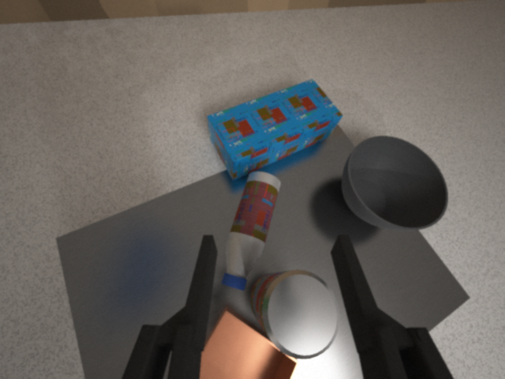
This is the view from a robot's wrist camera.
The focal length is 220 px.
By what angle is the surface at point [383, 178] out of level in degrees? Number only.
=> 55
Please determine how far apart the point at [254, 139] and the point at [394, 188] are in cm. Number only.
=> 24.4
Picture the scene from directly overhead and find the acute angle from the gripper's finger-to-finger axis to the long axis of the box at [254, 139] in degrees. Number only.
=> 29
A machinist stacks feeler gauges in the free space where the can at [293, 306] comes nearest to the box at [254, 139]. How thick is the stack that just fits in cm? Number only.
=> 14.9
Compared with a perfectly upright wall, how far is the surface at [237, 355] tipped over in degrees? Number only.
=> 90
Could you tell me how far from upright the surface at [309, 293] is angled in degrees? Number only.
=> 90
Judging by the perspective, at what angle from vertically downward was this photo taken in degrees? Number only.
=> 23
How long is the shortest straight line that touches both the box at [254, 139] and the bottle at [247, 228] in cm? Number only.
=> 1.3
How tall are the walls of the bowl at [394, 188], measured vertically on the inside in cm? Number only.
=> 7.4
